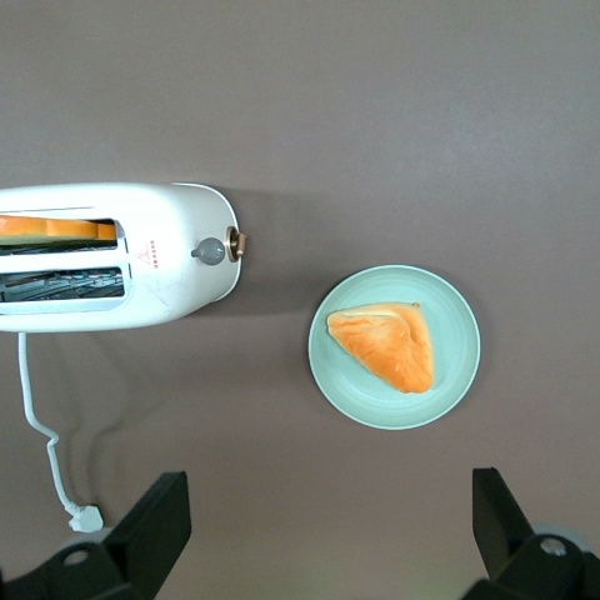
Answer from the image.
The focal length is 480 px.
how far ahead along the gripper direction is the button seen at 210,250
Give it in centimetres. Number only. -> 27.6
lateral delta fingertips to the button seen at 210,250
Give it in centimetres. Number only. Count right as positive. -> -12.8
